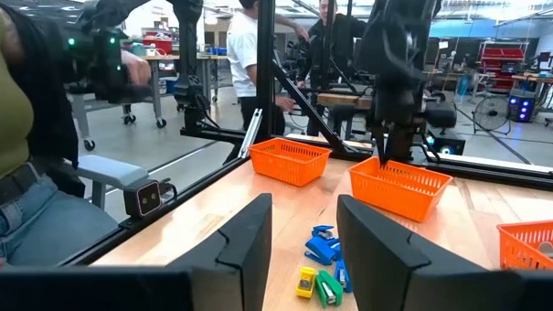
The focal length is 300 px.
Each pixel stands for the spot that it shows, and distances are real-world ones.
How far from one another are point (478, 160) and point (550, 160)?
267.9cm

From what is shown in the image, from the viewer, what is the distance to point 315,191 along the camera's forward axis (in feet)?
1.910

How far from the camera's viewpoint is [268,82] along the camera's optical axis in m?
0.812

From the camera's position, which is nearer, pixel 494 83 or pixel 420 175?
pixel 420 175

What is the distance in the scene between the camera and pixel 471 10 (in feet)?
11.709

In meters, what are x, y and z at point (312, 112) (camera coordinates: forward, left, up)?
(0.768, -0.092, 0.110)

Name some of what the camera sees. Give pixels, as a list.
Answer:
- table (208,228)

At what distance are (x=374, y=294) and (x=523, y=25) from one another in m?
4.823

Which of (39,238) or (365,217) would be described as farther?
(39,238)

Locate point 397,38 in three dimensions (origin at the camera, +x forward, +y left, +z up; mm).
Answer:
(421, -172, 166)

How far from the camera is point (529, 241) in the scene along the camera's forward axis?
37.7cm

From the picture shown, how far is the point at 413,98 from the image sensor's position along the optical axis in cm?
46.2

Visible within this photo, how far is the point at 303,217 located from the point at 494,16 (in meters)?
4.398

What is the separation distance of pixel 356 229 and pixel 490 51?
4.651m

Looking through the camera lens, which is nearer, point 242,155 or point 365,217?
point 365,217

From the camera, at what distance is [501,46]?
362.9 cm

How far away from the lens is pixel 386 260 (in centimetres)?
6.8

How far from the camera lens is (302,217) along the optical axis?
486mm
